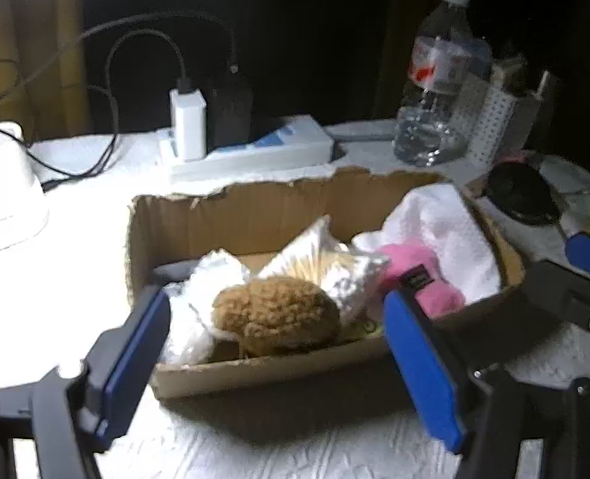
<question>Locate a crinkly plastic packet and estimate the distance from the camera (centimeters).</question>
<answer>(327, 266), 23.9 cm</answer>
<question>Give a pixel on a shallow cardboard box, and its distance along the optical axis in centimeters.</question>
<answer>(277, 370), 19.8 cm</answer>
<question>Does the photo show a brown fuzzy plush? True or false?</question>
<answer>True.</answer>
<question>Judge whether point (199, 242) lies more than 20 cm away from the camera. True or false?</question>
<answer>True.</answer>
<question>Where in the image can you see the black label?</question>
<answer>(419, 278)</answer>
